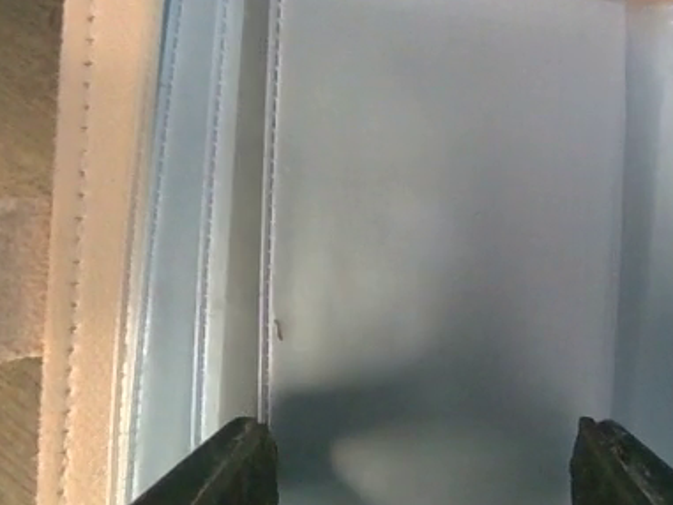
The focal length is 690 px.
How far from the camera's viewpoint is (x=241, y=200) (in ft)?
0.331

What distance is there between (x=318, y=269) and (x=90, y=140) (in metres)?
0.037

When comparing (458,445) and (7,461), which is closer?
(458,445)

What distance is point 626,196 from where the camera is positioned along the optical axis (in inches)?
4.16

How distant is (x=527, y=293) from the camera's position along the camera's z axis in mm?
99

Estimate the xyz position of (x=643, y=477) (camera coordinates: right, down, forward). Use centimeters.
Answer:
(3.4, 2.5, 7.3)

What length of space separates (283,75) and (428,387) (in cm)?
4.9

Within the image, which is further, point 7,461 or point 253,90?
point 7,461

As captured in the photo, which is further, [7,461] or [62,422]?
[7,461]

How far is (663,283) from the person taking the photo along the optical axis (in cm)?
10.5

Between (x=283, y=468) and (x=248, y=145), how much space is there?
1.82 inches

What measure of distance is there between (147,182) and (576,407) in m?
0.070

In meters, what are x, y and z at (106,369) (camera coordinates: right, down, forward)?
(-0.033, 0.017, 0.104)

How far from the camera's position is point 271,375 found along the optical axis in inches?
3.98

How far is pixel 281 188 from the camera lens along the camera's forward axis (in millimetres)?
100

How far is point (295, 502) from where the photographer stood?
0.101 m

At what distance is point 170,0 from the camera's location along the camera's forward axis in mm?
100

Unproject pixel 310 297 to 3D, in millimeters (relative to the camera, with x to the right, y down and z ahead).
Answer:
(-4, 6, 100)

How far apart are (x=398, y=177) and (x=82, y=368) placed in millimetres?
53

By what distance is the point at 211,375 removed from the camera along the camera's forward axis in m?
0.103

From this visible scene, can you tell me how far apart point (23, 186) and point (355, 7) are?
3.65 inches
